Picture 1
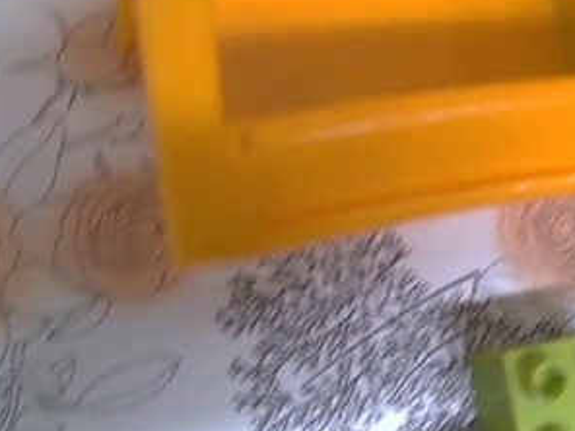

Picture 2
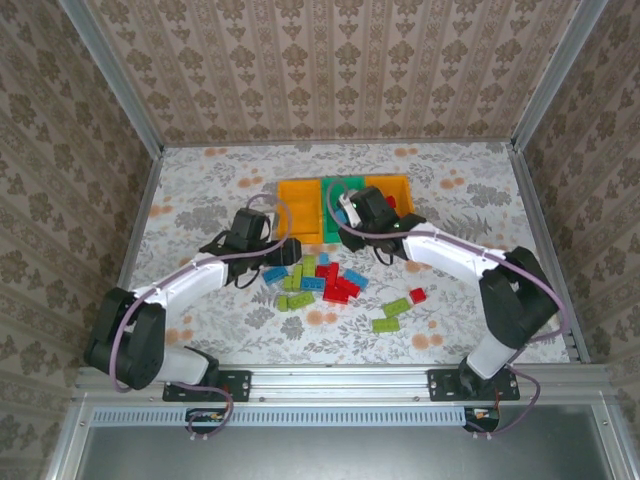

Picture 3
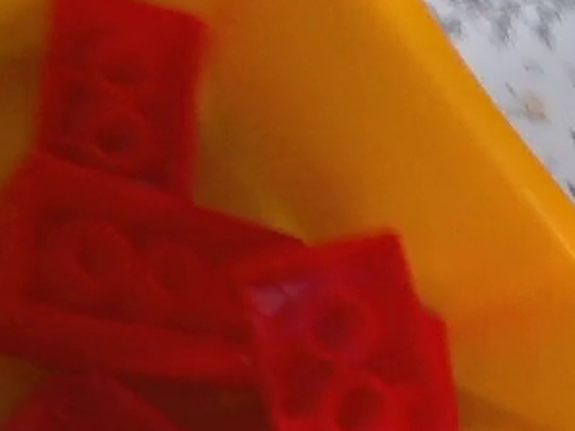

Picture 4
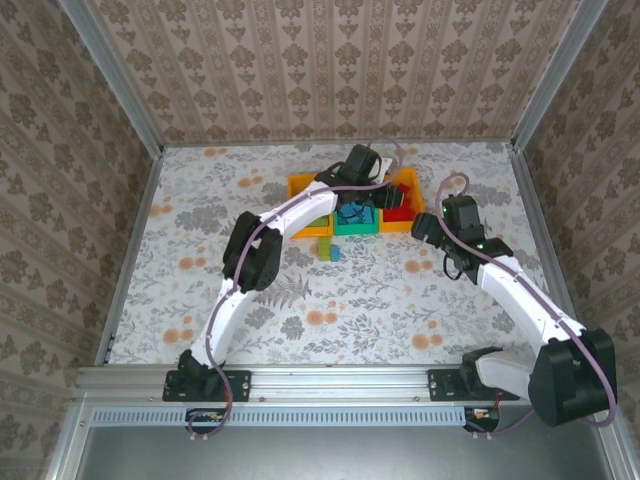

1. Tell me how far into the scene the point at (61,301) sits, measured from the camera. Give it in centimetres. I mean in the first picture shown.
16.0 centimeters
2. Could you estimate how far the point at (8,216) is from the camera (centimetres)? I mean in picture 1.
16.1 centimeters
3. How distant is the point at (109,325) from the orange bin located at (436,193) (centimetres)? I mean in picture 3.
6.7 centimeters
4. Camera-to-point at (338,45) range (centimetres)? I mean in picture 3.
15.0 centimeters
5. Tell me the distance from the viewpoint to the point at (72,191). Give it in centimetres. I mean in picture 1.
16.4 centimeters
